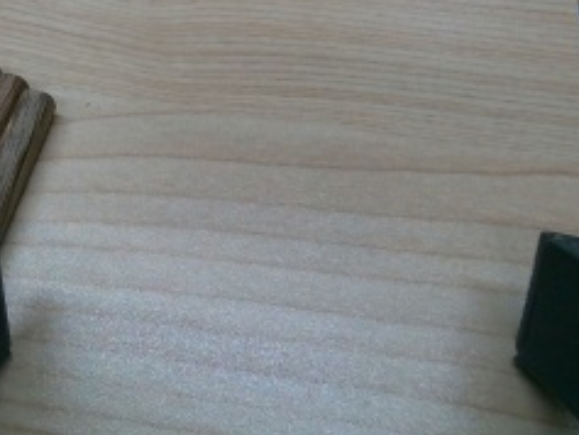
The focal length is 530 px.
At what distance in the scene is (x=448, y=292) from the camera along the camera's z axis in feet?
0.349

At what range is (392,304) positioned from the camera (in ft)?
0.340

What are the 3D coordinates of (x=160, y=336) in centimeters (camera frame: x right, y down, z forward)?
(-2.4, 2.2, 9.5)

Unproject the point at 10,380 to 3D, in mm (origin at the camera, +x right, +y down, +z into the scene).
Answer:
(-49, 29, 87)

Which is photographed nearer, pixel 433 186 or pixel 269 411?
pixel 269 411

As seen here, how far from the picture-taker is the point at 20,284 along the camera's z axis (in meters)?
0.095

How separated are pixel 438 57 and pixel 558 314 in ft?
0.240

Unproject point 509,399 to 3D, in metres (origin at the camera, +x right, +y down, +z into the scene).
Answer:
(0.038, 0.032, 0.098)

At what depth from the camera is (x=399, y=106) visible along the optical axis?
4.93 inches

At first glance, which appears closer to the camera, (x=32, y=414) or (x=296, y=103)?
(x=32, y=414)

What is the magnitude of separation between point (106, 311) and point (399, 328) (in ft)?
0.179

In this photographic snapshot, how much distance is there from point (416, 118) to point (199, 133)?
4.9cm

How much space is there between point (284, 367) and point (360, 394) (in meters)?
0.014

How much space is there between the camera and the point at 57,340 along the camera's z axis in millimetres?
92

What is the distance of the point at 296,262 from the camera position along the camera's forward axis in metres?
0.105

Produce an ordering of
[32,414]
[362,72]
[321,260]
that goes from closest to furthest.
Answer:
1. [32,414]
2. [321,260]
3. [362,72]

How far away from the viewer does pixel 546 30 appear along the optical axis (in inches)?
5.57

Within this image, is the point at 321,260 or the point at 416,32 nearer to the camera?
the point at 321,260

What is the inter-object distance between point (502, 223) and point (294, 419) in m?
0.058

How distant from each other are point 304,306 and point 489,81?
7.2 cm

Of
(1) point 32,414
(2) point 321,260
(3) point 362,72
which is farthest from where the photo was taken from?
(3) point 362,72

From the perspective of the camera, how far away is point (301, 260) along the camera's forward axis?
105 mm

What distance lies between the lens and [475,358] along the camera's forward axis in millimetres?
101
